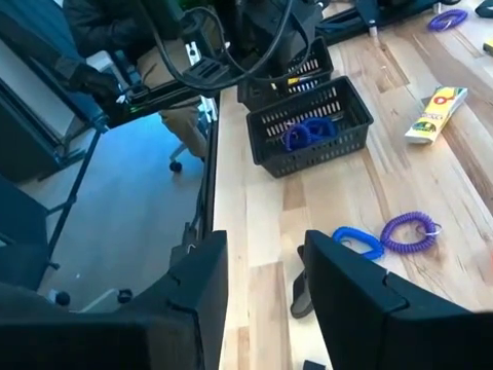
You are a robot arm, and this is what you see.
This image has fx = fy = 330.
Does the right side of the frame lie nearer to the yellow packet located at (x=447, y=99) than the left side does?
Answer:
yes
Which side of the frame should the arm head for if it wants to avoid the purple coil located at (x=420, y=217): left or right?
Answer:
left
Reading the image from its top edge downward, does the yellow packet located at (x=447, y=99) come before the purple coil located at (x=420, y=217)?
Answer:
yes
